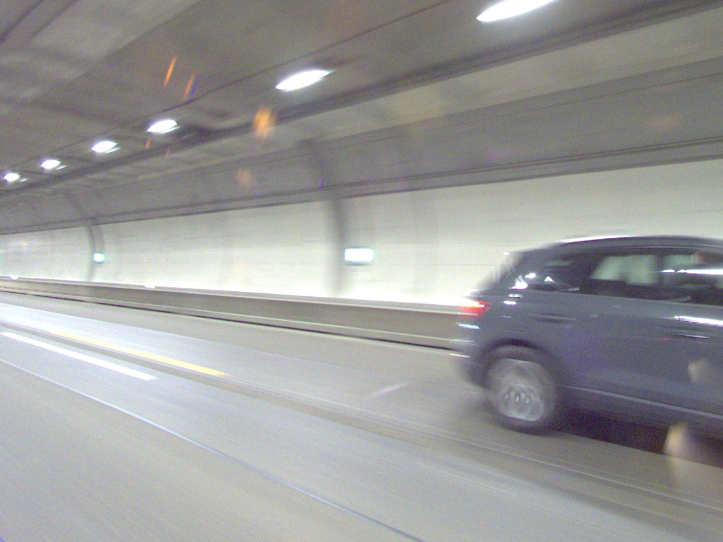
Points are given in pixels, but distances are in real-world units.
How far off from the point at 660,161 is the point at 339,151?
851cm

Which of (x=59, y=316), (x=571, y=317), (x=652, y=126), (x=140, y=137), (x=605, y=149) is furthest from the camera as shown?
(x=140, y=137)

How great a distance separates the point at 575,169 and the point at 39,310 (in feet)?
49.4

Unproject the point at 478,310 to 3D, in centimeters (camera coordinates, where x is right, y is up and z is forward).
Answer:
(100, -32, 462)

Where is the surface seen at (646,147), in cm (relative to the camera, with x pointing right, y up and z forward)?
(548, 230, 1012)

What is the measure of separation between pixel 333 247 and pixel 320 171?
2318 mm

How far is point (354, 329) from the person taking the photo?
9.61 m

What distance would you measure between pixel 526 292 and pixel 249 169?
1504cm

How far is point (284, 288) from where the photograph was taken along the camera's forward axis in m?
18.9

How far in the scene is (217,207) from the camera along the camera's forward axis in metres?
21.6

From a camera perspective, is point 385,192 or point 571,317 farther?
point 385,192

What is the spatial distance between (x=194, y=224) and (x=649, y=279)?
815 inches

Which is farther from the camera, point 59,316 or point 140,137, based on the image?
point 140,137

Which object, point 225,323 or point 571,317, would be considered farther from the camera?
point 225,323

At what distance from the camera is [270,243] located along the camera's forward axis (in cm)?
1981

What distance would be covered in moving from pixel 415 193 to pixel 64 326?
8698 millimetres

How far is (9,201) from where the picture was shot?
34.3 metres

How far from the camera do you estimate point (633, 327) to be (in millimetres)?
3732

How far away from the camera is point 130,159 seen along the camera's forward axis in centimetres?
2069

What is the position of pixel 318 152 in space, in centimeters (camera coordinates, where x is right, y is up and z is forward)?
(-122, 338, 1628)

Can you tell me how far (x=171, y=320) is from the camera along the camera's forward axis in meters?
13.1

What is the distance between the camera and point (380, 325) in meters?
9.23

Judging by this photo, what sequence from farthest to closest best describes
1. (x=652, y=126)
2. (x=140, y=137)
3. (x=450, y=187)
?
(x=140, y=137), (x=450, y=187), (x=652, y=126)
